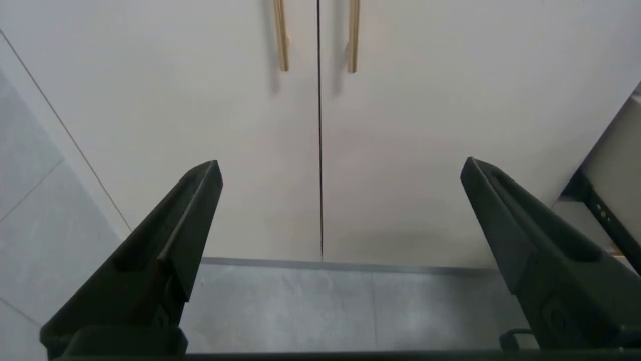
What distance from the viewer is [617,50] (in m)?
0.370

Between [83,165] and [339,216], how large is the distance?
1.440 ft

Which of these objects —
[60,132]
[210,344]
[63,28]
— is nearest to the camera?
[63,28]

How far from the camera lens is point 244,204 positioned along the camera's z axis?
58.1cm

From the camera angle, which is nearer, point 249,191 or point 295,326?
point 249,191

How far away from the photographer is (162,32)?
1.215 feet

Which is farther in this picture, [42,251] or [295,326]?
[295,326]

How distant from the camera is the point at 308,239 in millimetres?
656

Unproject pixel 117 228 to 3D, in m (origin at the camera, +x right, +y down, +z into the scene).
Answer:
(-0.409, 0.091, 0.645)

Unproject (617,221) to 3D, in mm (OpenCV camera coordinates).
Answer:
(455, 59, 488)

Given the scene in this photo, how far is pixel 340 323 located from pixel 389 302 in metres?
0.129

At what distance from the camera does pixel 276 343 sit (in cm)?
72.1

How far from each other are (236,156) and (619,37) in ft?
1.647

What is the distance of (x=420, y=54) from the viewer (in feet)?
1.246

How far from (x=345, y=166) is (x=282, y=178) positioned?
4.11 inches

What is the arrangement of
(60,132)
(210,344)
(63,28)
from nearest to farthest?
(63,28) → (60,132) → (210,344)

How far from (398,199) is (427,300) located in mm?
351

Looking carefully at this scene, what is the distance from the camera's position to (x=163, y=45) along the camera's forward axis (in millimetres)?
381

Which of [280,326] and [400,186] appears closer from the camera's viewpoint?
[400,186]

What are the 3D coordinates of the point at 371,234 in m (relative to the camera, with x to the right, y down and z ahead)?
(0.099, 0.101, 0.637)

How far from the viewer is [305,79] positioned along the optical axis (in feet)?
1.334

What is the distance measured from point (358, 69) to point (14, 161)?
1.591 feet

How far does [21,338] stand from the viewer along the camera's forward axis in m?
0.460
